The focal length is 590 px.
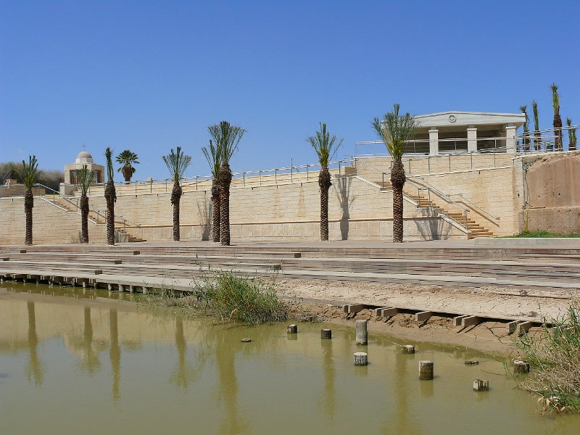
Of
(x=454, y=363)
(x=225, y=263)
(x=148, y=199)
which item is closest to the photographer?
(x=454, y=363)

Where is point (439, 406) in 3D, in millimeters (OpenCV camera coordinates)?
(1977, 2494, 7754)

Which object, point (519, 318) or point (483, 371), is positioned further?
point (519, 318)

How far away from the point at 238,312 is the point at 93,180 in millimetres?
37342

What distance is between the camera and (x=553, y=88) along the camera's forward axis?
34312mm

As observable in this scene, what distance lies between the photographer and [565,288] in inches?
485

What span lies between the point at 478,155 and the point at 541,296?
17924 mm

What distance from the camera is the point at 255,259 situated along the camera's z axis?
64.0 ft

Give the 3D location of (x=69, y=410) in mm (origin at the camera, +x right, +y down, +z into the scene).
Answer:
(-2977, 2614, 7945)

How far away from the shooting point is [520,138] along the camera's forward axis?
2691 cm

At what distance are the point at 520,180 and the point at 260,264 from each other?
40.8 ft

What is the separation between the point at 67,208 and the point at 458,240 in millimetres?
28799

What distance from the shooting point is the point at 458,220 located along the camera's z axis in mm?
26188

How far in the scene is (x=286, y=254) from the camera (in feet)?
69.3

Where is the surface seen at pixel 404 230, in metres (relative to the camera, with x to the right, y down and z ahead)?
(5.35, 0.59, 27.31)

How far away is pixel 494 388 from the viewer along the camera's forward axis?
8.28 m

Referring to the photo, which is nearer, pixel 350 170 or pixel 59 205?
pixel 350 170

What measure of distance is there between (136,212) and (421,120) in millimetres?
20182

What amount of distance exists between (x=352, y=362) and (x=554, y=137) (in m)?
19.0

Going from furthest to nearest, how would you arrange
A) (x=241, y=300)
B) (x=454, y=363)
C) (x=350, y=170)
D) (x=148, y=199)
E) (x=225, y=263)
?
(x=148, y=199) → (x=350, y=170) → (x=225, y=263) → (x=241, y=300) → (x=454, y=363)

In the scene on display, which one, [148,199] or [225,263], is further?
[148,199]

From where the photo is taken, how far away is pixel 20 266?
84.2ft

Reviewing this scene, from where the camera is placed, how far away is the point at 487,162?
28797 mm
